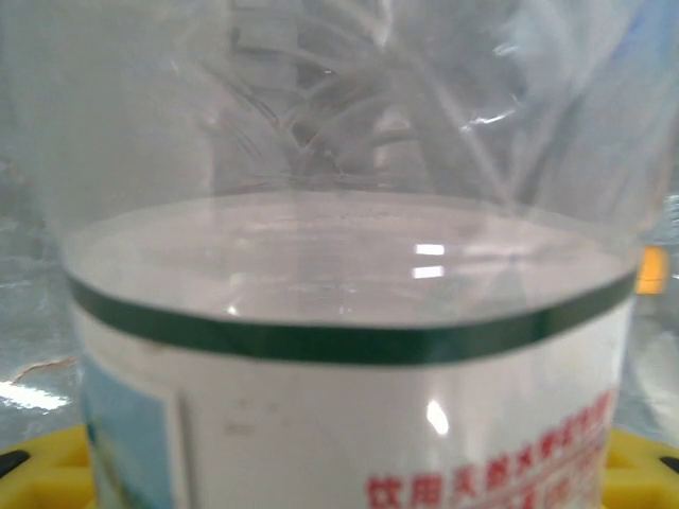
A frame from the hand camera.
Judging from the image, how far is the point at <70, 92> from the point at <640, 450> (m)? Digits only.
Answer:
0.162
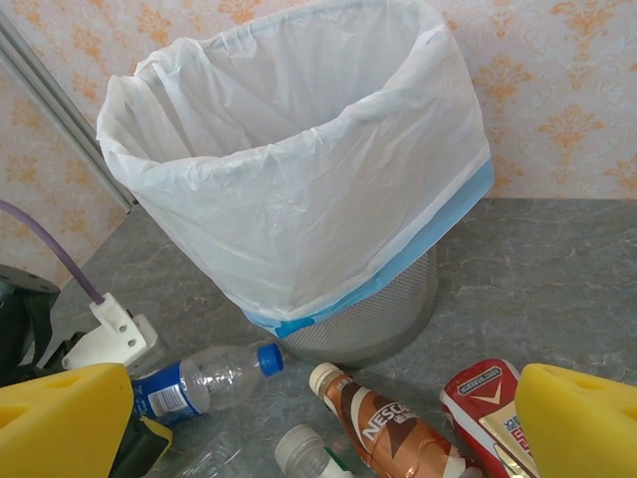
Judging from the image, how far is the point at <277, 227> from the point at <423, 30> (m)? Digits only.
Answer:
0.163
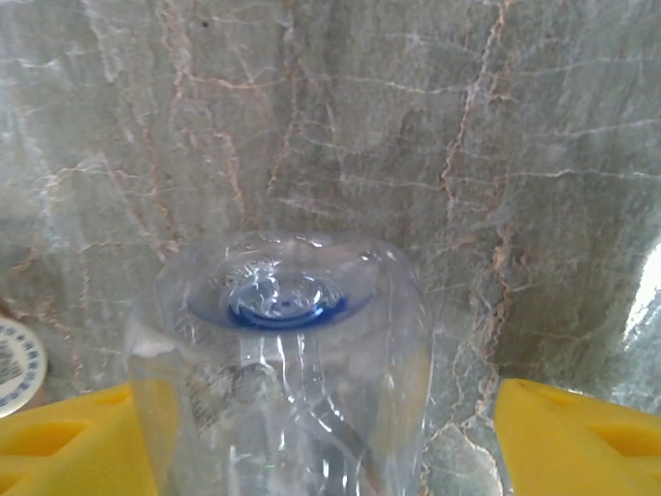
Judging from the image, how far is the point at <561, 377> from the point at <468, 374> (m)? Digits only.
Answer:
0.021
